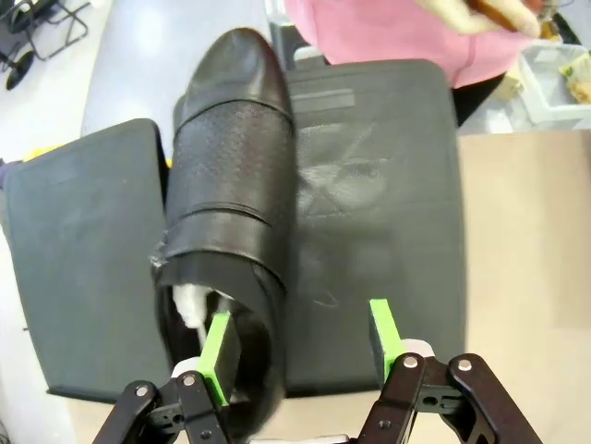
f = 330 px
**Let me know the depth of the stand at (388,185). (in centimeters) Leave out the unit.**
23

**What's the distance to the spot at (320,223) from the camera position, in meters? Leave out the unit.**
0.24

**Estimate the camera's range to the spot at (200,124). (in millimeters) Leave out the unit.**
197

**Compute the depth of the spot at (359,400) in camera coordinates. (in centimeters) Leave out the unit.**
30

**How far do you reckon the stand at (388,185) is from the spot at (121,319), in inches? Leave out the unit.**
10

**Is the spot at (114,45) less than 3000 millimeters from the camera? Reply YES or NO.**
YES

